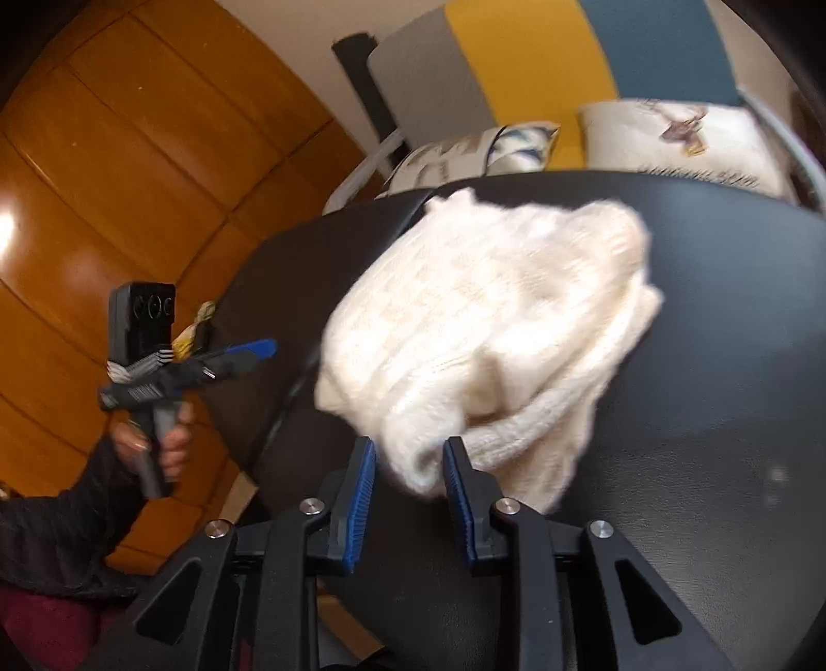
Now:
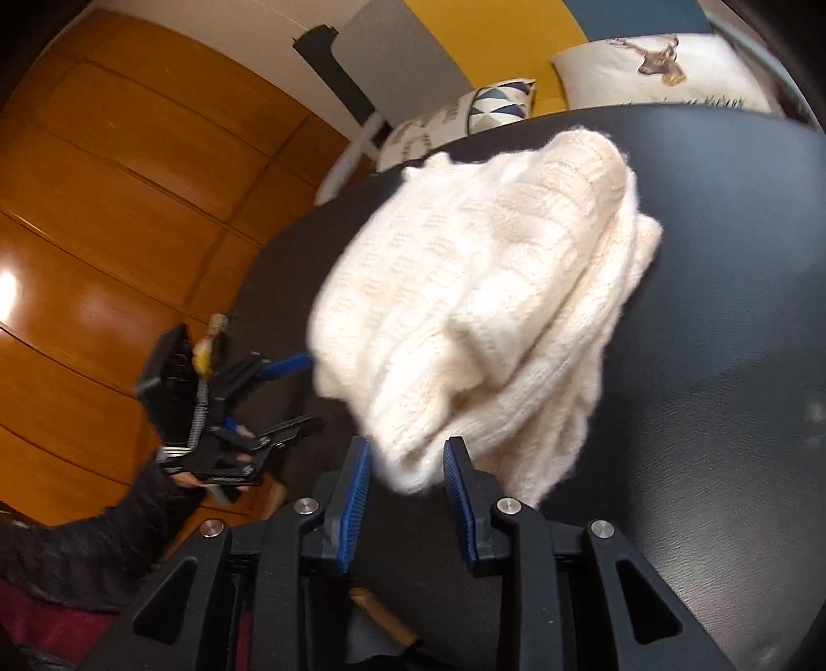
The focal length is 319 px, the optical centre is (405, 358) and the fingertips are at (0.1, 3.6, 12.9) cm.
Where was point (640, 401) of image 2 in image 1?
[621, 449]
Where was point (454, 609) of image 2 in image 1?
[426, 622]
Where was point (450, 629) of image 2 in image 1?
[420, 642]
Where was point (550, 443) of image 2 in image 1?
[541, 480]
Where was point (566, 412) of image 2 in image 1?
[558, 455]
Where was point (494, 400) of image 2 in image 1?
[508, 419]
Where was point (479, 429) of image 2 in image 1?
[491, 441]
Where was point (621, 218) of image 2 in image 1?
[632, 287]
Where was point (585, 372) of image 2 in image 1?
[577, 420]
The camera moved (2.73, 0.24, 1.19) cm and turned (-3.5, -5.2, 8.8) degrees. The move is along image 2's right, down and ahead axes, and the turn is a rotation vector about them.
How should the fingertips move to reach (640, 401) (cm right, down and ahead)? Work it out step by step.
In image 1: (621, 449)
Lens distortion: too large to triangulate
Estimated depth ≈ 14.1 cm
Right of the camera ≈ 13.2 cm
Down from the camera ≈ 2.4 cm
From the fingertips = (right, down, depth) − fingertips = (13.2, 2.4, 14.1) − (0.1, 3.6, 12.9) = (13.1, -1.2, 1.2) cm
Would closing now pinch that exact spot? no
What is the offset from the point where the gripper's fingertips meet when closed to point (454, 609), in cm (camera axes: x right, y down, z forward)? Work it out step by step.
In image 1: (426, 622)
Lens distortion: too large to triangulate
Estimated depth ≈ 16.5 cm
Right of the camera ≈ 3.3 cm
Down from the camera ≈ 17.0 cm
From the fingertips = (right, down, depth) − fingertips = (3.3, 17.0, 16.5) − (0.1, 3.6, 12.9) = (3.2, 13.4, 3.6) cm
Would closing now pinch that exact spot? no
